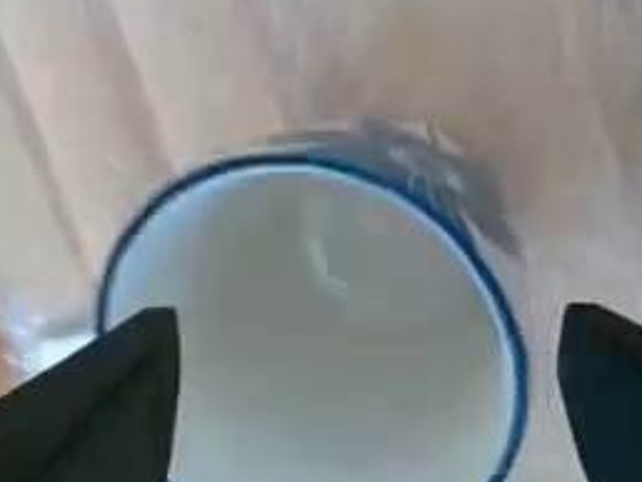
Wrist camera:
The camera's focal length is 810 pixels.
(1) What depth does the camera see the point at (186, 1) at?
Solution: Judging by eye, the point at (186, 1) is 251 millimeters from the camera.
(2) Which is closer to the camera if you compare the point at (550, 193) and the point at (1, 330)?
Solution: Between the point at (550, 193) and the point at (1, 330), the one closer to the camera is the point at (550, 193).
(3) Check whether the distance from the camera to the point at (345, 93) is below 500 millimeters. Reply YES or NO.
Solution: YES.
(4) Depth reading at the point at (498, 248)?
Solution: The camera is separated from the point at (498, 248) by 249 millimeters.
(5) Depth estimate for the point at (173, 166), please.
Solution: The camera is separated from the point at (173, 166) by 269 millimeters.
